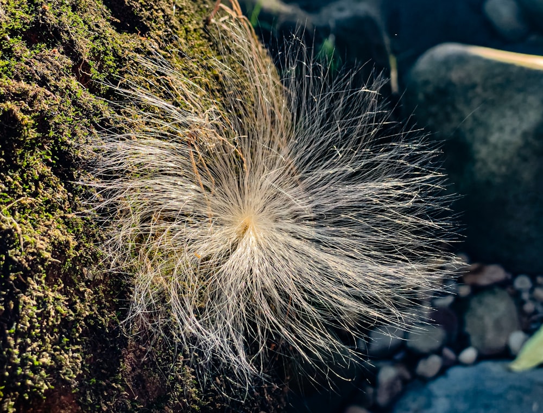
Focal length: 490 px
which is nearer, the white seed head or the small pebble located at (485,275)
the white seed head
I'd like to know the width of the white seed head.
4 inches
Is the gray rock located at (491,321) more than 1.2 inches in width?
no
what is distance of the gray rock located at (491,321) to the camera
7 inches
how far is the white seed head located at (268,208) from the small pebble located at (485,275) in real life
4 inches
